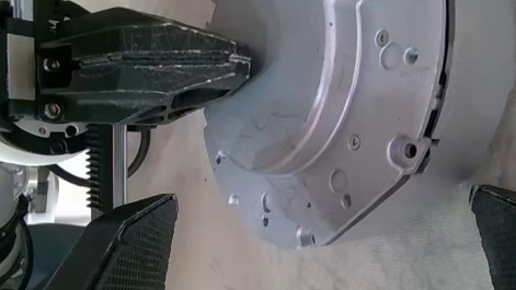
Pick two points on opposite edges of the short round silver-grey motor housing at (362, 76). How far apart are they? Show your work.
True size ≈ 6.2 cm
Opposite edges: (255, 76), (514, 76)
Size in pixels = 514 − 255 = 259 px
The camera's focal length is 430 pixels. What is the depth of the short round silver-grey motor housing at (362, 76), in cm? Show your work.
Depth = focal length × true size / size in pixels = 430 × 6.2 / 259 = 10.3 cm
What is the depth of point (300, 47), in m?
0.101
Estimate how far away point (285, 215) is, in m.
0.122
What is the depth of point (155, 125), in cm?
13.1
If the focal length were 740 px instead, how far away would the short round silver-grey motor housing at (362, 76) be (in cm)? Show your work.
Depth = focal length × true size / size in pixels = 740 × 6.2 / 259 = 17.7 cm
